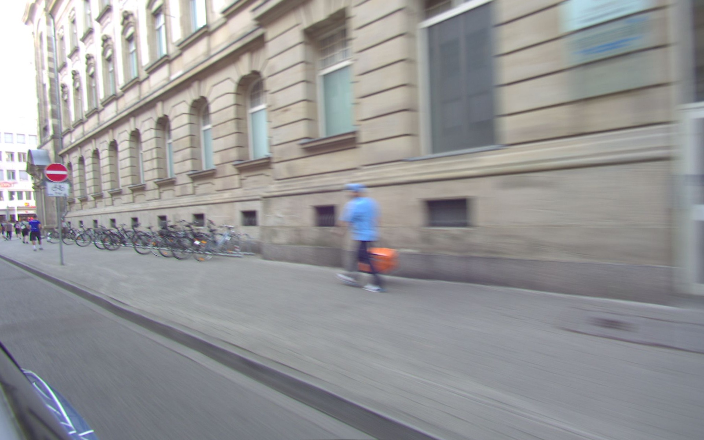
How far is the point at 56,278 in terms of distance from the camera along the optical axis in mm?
9358

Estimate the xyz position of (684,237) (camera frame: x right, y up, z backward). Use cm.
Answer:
(397, -22, -430)

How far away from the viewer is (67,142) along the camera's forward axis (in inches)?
1073

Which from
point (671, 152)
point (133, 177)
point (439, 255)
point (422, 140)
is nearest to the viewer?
point (671, 152)

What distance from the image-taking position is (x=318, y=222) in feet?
28.7

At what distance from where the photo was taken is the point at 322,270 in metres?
8.06

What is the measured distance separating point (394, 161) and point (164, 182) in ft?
41.4

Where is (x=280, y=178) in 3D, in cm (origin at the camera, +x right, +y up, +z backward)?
(-179, 107, -988)

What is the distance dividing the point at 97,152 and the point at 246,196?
56.2 ft

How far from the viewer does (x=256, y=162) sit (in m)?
11.4

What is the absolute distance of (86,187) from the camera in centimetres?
2599

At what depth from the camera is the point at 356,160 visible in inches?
318

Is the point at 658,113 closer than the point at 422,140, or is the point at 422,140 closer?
the point at 658,113

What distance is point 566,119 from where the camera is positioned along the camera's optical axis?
5.13 meters

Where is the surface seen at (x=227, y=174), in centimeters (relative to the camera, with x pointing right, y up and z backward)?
(-417, 149, -1280)

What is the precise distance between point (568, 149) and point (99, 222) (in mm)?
24781

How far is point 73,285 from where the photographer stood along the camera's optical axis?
8173 millimetres

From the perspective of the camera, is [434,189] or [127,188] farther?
[127,188]

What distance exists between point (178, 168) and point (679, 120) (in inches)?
615

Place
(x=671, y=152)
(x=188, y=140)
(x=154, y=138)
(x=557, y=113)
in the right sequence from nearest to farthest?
(x=671, y=152) < (x=557, y=113) < (x=188, y=140) < (x=154, y=138)

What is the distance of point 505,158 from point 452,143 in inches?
55.2

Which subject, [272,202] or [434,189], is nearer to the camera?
[434,189]

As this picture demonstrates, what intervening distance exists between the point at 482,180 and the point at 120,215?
1983 cm
